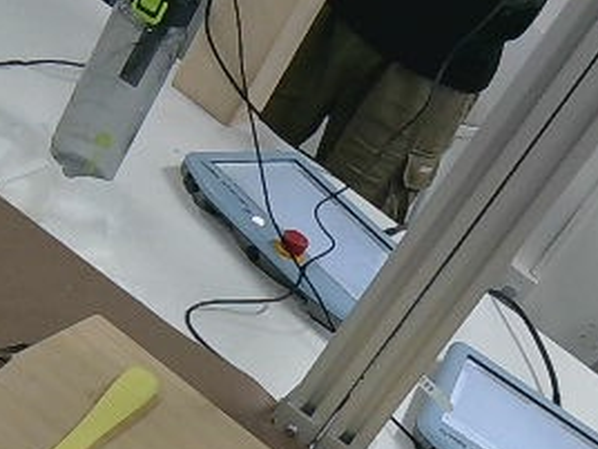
The camera sees point (558,77) at a depth of 57.6 centimetres.
The camera is separated from point (65,5) by 140.7 centimetres.
In camera coordinates, point (126,220) has a depth of 104.7 centimetres.
The distance from the camera to point (320,126) is 181.6 centimetres.
Comparing how far point (373,99) and point (489,168) are from the camera, the farther is point (373,99).
